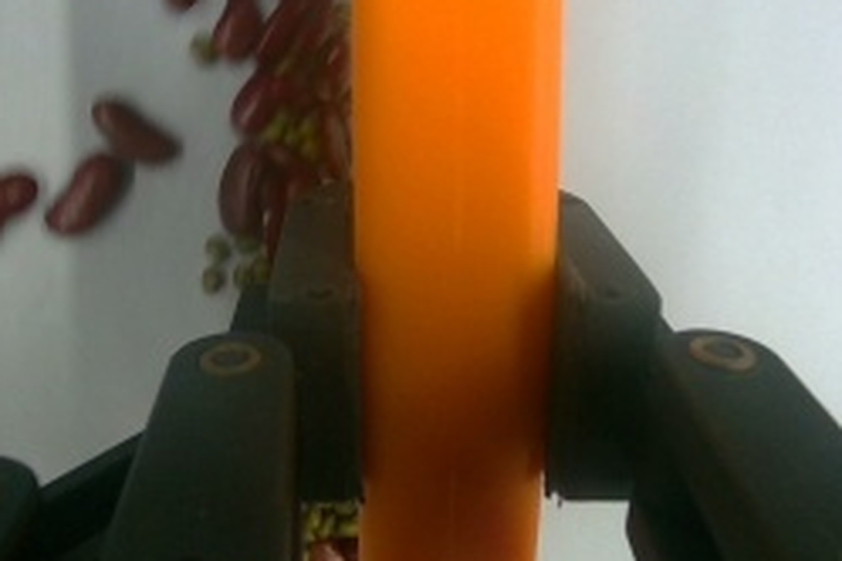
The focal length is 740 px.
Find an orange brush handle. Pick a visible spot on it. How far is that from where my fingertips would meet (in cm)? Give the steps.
Where the fingertips would meet: at (435, 296), depth ~ 11.2 cm
Orange brush handle: at (458, 103), depth ~ 6.3 cm
Ahead = object depth - fingertip depth = 6.3 - 11.2 = -4.9 cm
Right of the fingertips ~ -0.2 cm
Down from the fingertips ~ -1.9 cm
Total distance = sqrt(ahead**2 + right**2 + down**2) = sqrt((-4.9)**2 + (-0.2)**2 + (-1.9)**2) = 5.3 cm
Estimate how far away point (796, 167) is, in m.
0.215
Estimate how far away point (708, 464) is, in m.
0.050
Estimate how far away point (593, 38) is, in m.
0.174
